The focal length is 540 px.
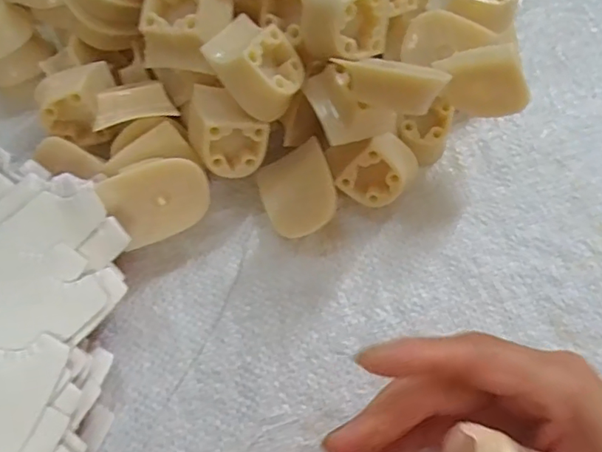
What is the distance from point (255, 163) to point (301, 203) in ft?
0.099

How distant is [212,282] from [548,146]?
20.6 cm

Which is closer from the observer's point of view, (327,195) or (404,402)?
(404,402)

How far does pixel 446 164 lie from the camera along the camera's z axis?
305 millimetres

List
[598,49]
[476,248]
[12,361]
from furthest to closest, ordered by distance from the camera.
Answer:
[598,49]
[476,248]
[12,361]

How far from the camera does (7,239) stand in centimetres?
23.5

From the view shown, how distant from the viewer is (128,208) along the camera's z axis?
247 millimetres

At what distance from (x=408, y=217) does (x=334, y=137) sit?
0.223 ft

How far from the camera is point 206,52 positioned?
239 mm

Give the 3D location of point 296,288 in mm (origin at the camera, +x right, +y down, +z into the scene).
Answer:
(-2, 32, 275)

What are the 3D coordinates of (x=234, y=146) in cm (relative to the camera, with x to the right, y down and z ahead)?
(-3.3, -4.0, 27.1)

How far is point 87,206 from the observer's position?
233 millimetres

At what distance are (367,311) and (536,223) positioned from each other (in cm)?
10.7

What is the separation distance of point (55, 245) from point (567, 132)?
0.921 feet

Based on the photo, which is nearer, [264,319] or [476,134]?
[264,319]

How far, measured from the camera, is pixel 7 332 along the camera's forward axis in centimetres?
22.5

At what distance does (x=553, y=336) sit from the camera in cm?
26.5

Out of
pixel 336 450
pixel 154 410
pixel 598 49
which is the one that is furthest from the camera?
pixel 598 49

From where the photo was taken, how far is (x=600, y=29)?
0.349 m

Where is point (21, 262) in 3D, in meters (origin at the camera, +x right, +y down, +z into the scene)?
(-0.120, 0.016, 0.233)

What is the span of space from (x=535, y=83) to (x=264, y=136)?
0.595 feet

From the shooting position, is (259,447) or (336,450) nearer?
(336,450)

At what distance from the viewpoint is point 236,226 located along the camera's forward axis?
0.290 metres
